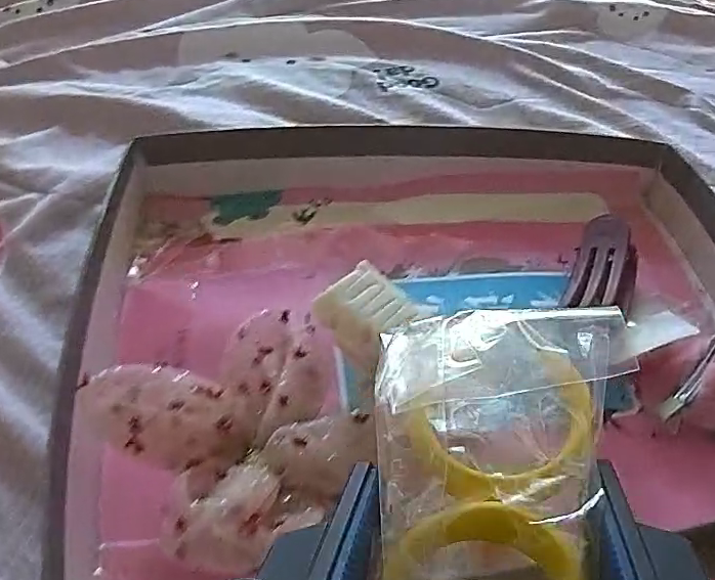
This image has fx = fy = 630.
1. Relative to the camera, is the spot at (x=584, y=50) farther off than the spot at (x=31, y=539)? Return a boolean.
true
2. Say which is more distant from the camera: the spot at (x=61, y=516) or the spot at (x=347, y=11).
the spot at (x=347, y=11)
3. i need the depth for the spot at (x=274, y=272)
11.2 inches
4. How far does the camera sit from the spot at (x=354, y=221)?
12.3 inches
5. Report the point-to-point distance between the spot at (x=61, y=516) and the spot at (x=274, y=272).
5.8 inches
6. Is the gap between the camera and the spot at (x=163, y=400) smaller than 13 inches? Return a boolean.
true
